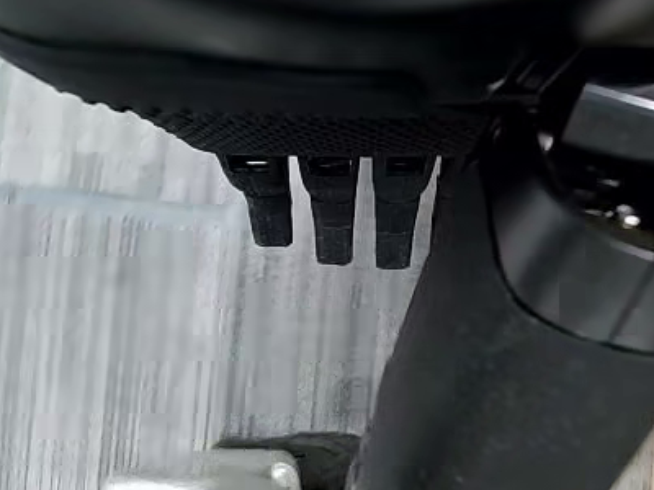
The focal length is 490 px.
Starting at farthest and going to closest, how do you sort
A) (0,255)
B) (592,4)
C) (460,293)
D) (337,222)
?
(0,255) → (337,222) → (460,293) → (592,4)

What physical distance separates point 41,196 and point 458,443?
583mm

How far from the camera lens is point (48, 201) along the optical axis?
556 mm

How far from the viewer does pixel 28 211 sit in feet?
1.828

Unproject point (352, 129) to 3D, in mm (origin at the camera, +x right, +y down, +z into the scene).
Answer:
(4, -18, 78)

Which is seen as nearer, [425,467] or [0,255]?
[425,467]

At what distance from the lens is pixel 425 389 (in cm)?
7.8

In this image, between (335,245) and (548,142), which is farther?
(335,245)

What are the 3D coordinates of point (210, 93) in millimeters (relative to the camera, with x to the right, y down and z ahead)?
(-15, -20, 66)

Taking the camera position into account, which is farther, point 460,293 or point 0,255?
point 0,255

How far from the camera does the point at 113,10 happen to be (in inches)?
2.15

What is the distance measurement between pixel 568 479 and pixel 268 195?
0.101 meters

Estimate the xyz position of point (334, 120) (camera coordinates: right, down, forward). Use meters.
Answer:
(0.001, -0.019, 0.075)

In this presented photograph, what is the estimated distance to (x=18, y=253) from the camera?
21.95 inches

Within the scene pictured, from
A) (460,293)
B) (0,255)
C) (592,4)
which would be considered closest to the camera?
(592,4)

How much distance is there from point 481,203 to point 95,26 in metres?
0.049

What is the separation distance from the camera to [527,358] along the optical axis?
0.200 ft

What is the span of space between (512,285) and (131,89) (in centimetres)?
5.5

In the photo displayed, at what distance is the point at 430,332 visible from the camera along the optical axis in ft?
0.251

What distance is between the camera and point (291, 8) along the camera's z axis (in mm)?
52

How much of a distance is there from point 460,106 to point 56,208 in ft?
1.888

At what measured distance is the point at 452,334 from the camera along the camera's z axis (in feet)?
0.232

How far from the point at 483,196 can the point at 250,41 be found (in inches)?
1.29
